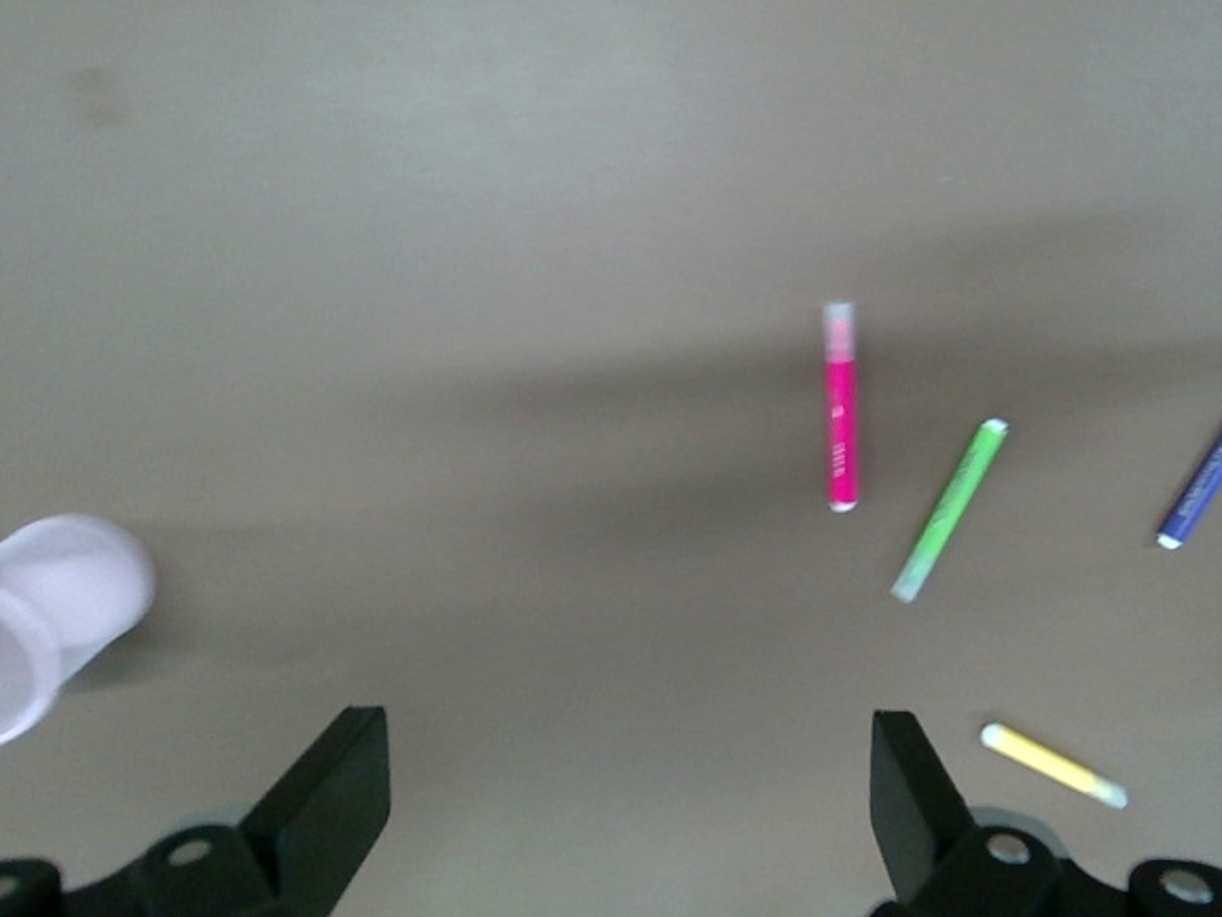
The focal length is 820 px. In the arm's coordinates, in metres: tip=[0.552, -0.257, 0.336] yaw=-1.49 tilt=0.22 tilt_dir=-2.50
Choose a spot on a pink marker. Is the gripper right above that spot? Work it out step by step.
Pink marker: at (839, 329)
Going straight down, the gripper lands at: (599, 369)
Offset right in the picture ≈ 0.146 m
Offset up in the picture ≈ 0.019 m
Picture right, in the arm's axes = (cos(yaw), sin(yaw)) = (cos(-1.49), sin(-1.49)) = (0.081, -0.997)
Picture up, in the arm's axes = (-sin(yaw), cos(yaw)) = (0.997, 0.081)
Move = offset right · picture right + offset up · picture up = 0.146 · (0.081, -0.997) + 0.019 · (0.997, 0.081) = (0.031, -0.144) m
Target = tip + move = (0.552, -0.257) + (0.031, -0.144) = (0.583, -0.401) m
Distance to move = √(0.031² + (-0.144)²) = 0.147 m
Lined up (within 0.02 m)? 0.147 ≥ 0.02, so no
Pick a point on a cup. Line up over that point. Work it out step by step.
Cup: at (77, 579)
Going straight down, the gripper lands at: (599, 369)
Offset right in the picture ≈ -0.285 m
Offset up in the picture ≈ -0.091 m
Picture right, in the arm's axes = (cos(yaw), sin(yaw)) = (cos(-1.49), sin(-1.49)) = (0.081, -0.997)
Picture up, in the arm's axes = (-sin(yaw), cos(yaw)) = (0.997, 0.081)
Move = offset right · picture right + offset up · picture up = -0.285 · (0.081, -0.997) + (-0.091) · (0.997, 0.081) = (-0.114, 0.277) m
Target = tip + move = (0.552, -0.257) + (-0.114, 0.277) = (0.438, 0.020) m
Distance to move = √((-0.114)² + 0.277²) = 0.300 m
Lined up before the move (within 0.02 m)? 0.300 ≥ 0.02, so no
